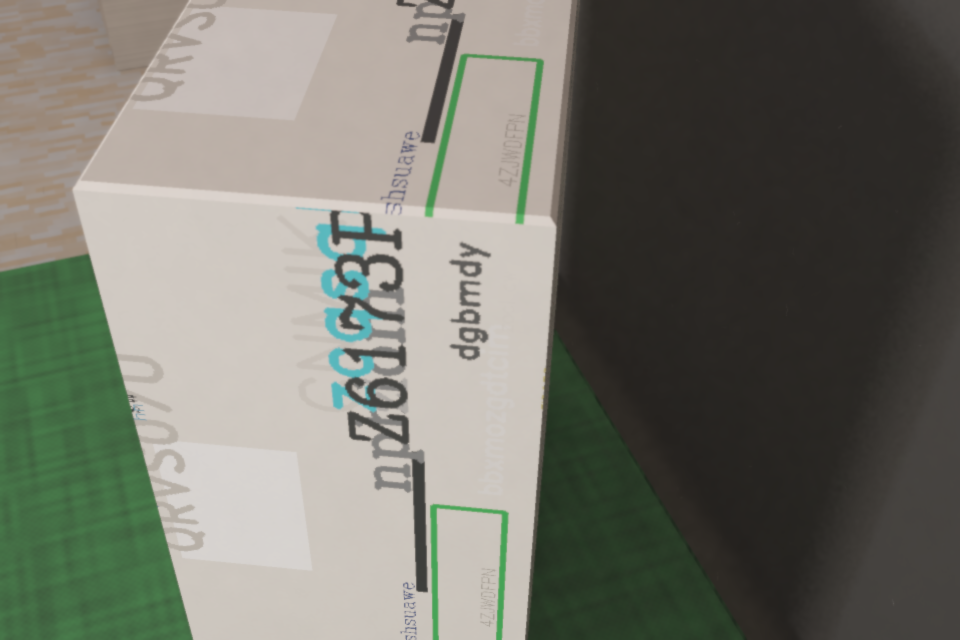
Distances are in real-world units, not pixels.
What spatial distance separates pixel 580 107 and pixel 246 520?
264 millimetres

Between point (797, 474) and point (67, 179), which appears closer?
point (797, 474)

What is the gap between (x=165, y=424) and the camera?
0.161 m

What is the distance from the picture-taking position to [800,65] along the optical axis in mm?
276

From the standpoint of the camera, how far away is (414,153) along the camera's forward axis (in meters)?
0.140

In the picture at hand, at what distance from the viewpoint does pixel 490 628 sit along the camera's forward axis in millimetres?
186

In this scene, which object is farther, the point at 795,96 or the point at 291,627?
the point at 795,96

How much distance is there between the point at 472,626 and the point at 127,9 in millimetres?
1866

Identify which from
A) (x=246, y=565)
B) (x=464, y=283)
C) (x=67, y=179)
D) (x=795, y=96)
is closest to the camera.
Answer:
(x=464, y=283)

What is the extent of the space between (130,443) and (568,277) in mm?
176

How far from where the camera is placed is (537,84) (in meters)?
0.152

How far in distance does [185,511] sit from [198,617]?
2.8cm

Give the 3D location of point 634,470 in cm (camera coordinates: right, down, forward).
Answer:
(5.0, 4.9, 37.6)

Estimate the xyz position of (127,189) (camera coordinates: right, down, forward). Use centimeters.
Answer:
(-4.1, -1.5, 13.4)

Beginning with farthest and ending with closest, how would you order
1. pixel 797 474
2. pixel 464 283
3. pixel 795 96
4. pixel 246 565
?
pixel 797 474
pixel 795 96
pixel 246 565
pixel 464 283

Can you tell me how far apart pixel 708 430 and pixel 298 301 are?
0.248 meters

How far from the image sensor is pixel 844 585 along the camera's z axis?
1.022ft

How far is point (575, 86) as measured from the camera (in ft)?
1.333

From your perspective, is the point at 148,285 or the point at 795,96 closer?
the point at 148,285

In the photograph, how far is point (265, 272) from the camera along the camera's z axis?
14.0cm

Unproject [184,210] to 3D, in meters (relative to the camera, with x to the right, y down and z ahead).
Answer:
(-0.034, -0.013, 0.135)

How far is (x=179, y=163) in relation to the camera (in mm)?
138
